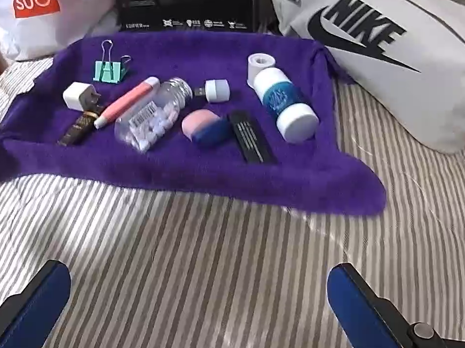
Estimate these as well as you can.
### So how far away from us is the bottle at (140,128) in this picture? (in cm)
26.3 cm

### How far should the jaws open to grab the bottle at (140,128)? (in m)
0.039 m

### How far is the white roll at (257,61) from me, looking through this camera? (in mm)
305 mm

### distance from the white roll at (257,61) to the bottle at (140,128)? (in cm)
14.7 cm

